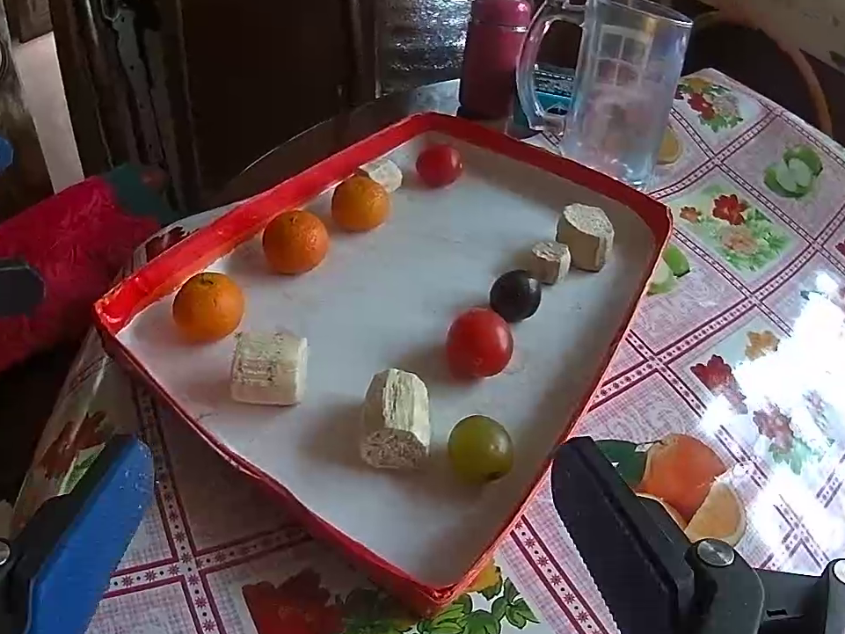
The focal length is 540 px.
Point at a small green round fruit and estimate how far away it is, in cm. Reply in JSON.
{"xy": [478, 445], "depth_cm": 19.4}
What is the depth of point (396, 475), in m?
0.21
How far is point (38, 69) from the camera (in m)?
2.79
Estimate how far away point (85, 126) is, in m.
1.11
